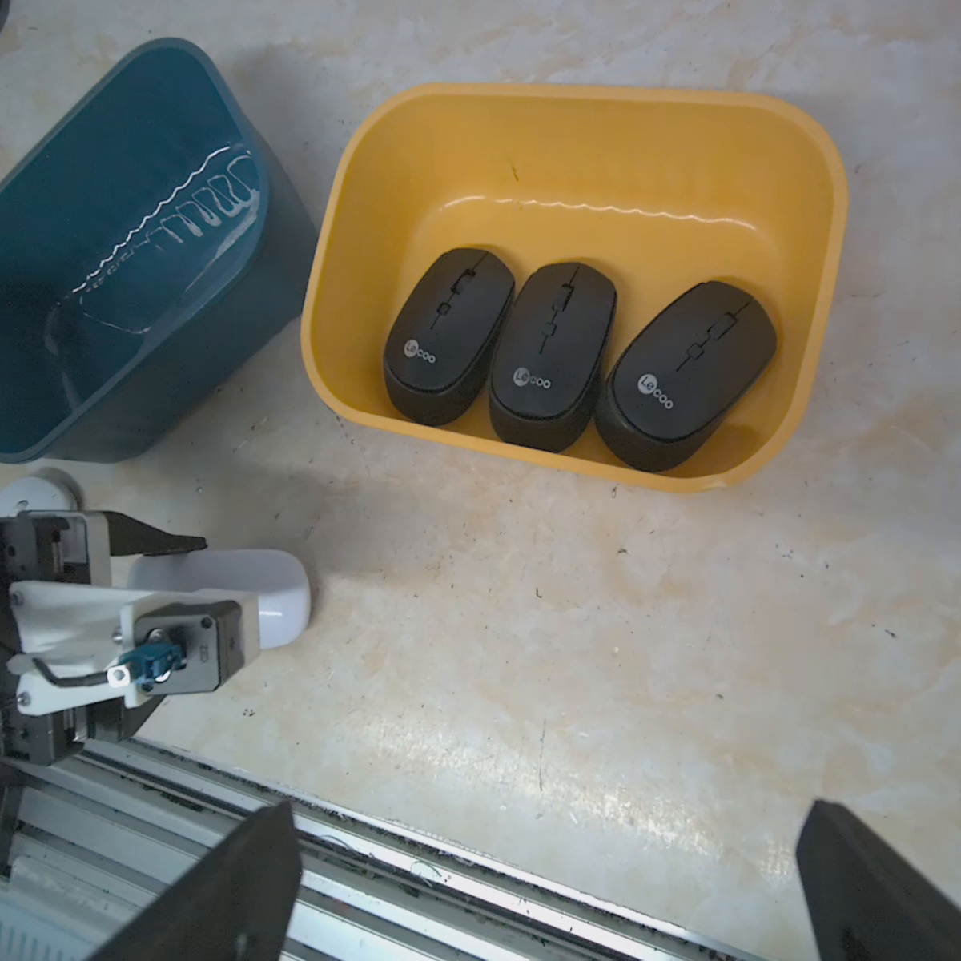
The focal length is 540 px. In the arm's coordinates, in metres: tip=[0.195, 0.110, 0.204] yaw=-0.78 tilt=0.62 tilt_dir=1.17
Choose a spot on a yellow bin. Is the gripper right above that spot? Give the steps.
Yellow bin: at (678, 188)
Where the gripper would land: (649, 646)
Error right in the picture ~ 0.020 m
Error up in the picture ~ 0.223 m
Picture right, in the arm's axes = (cos(yaw), sin(yaw)) = (cos(-0.78), sin(-0.78)) = (0.711, -0.703)
Picture up, in the arm's axes = (-sin(yaw), cos(yaw)) = (0.703, 0.711)
Move = error right * picture right + error up * picture up = 0.020 * (0.711, -0.703) + 0.223 * (0.703, 0.711) = (0.171, 0.144) m
New position = tip + move = (0.195, 0.110) + (0.171, 0.144) = (0.366, 0.254) m
Distance to move = sqrt(0.171**2 + 0.144**2) = 0.224 m
Lined up (within 0.02 m)? 0.224 >= 0.02, so no
